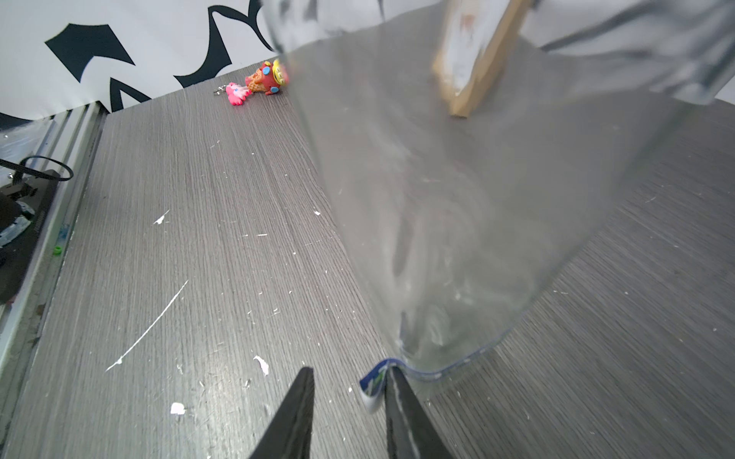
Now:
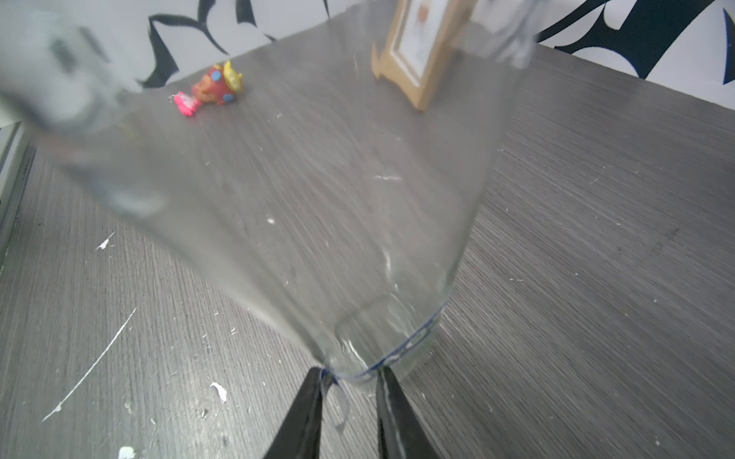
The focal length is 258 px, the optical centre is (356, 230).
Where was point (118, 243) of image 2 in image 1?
[173, 220]
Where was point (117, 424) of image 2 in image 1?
[170, 382]
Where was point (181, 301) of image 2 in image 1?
[228, 278]
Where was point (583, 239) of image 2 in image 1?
[635, 258]
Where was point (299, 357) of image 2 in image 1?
[337, 342]
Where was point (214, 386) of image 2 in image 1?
[257, 359]
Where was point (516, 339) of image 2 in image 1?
[557, 351]
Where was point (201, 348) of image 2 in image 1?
[246, 323]
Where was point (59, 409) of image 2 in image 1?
[120, 362]
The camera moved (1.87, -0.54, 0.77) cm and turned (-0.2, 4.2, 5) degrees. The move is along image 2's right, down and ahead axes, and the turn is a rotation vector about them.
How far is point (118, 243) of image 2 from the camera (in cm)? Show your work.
In image 1: (173, 220)
Lens distortion: small
Without the rotation = (173, 220) rotated by (0.2, -4.2, -5) degrees = (143, 236)
Shift in x = 143 - 118 = 25 px
Pixels from centre = 143 - 356 = -213 px
Depth = (focal length · move right - pixels from centre · move ahead) / shift = (258 · 1.87 - (-213) · 0.77) / 25 = (482.46 - (-164.01)) / 25 = 646.47 / 25 = 25.9 cm
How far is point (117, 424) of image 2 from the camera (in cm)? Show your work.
In image 1: (170, 382)
Lens distortion: small, but non-square pixels can throw off triangulation
Depth ≈ 16.9 cm
